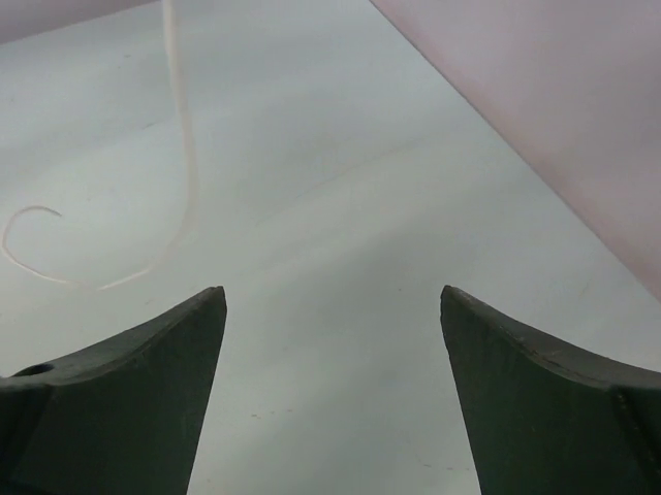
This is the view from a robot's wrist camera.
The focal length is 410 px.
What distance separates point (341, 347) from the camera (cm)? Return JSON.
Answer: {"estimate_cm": 39.6}
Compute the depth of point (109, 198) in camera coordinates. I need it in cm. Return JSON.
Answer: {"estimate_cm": 46.1}
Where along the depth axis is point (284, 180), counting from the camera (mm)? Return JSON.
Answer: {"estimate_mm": 483}
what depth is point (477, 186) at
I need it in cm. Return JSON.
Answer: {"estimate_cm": 49.2}
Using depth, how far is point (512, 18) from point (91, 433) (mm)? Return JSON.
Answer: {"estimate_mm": 534}
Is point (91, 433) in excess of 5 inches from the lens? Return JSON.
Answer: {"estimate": false}
